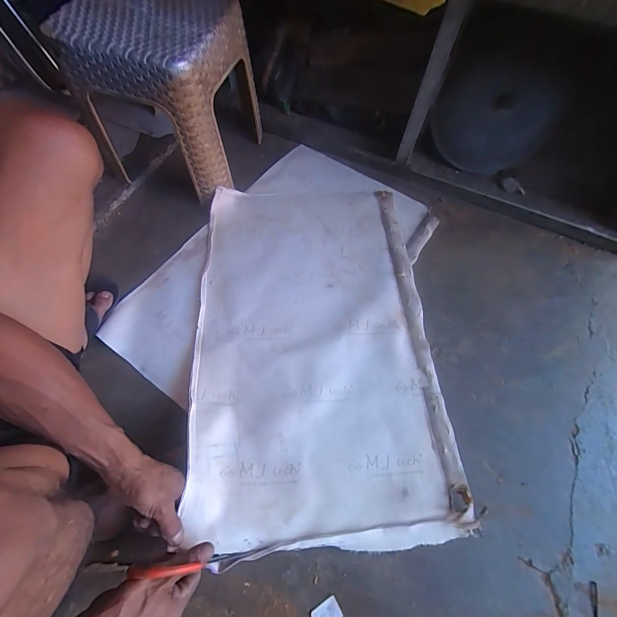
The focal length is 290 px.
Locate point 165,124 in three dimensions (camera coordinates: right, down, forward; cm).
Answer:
(-38.0, -48.9, 77.0)

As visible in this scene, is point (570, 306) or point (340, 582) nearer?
point (340, 582)

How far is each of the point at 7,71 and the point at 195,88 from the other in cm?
64.1

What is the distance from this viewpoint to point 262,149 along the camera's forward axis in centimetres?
80.2

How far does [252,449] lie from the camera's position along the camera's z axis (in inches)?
19.46

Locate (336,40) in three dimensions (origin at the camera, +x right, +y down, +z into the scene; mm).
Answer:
(67, -632, 682)

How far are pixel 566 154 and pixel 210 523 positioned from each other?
105.9 cm

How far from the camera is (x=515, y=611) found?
1.404ft

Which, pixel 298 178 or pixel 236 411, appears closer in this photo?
pixel 236 411

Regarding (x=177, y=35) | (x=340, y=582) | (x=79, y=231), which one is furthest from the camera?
(x=177, y=35)

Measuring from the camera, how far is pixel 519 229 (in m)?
0.724

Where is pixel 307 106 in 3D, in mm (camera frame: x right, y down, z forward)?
(-3, -552, 788)

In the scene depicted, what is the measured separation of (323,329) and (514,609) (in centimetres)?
51.6

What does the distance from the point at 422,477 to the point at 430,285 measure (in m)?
0.380

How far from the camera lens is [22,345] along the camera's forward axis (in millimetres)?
314

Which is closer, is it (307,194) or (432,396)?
(432,396)

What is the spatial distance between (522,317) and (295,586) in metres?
0.653

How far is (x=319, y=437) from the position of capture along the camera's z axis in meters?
0.515

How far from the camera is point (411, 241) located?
0.692 meters

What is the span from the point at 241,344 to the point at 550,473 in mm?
596

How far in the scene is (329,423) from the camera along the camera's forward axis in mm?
525

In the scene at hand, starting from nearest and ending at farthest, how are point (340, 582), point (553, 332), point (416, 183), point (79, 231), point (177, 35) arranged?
1. point (79, 231)
2. point (340, 582)
3. point (177, 35)
4. point (553, 332)
5. point (416, 183)

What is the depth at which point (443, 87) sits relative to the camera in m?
0.618
